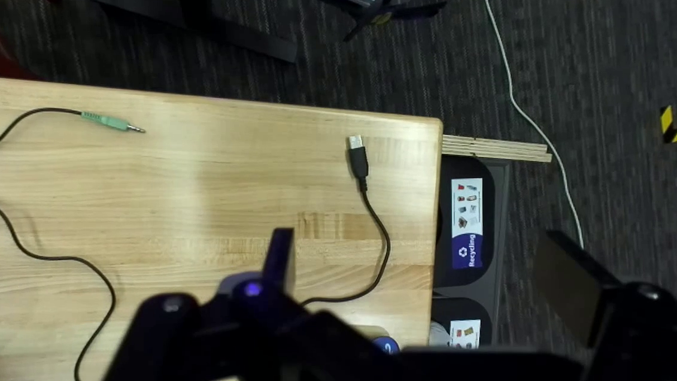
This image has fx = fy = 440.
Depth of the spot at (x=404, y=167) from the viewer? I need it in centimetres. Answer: Around 45 cm
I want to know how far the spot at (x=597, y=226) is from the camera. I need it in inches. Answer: Around 68 in
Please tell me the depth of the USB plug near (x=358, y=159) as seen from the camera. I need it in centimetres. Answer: Around 43 cm
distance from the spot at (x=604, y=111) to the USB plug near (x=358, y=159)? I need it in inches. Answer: Around 65 in
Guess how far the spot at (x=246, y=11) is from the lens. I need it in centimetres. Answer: Around 139 cm
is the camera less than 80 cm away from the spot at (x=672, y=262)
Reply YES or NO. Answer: NO
